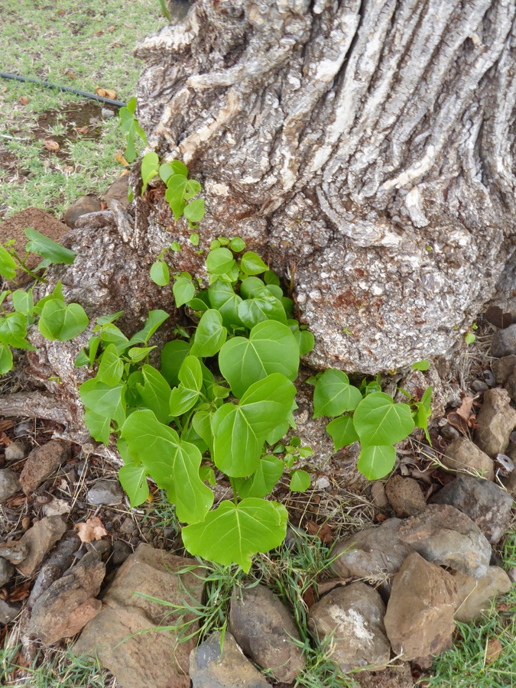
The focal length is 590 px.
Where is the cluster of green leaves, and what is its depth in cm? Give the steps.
Location: (209, 404)
Opposite edges: (209, 253), (209, 558)
Span in the image = 558 - 253 = 305 px
Actual span ≈ 38.6 cm
Depth = focal length * actual span / span in the image = 590 * 38.6 / 305 = 74.7 cm
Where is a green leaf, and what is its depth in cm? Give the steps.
Location: (169, 464)
Opposite edges: (132, 413), (205, 515)
Span in the image = sqrt((205 - 132)^2 + (515 - 413)^2) = 125 px
Actual span ≈ 14.9 cm
Depth = focal length * actual span / span in the image = 590 * 14.9 / 125 = 70.3 cm
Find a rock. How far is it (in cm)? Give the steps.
Location: (420, 611)
Opposite edges: (419, 664), (423, 559)
Span in the image = sqrt((423 - 419)^2 + (664 - 559)^2) = 105 px
Actual span ≈ 14.5 cm
Depth = focal length * actual span / span in the image = 590 * 14.5 / 105 = 81.5 cm
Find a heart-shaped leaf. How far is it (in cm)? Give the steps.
Location: (238, 531)
Opposite edges: (185, 546), (287, 517)
Span in the image = sqrt((287 - 185)^2 + (546 - 517)^2) = 106 px
Actual span ≈ 12.7 cm
Depth = focal length * actual span / span in the image = 590 * 12.7 / 106 = 70.7 cm
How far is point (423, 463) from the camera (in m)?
1.02
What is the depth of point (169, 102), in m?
0.74
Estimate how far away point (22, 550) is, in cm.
87.4
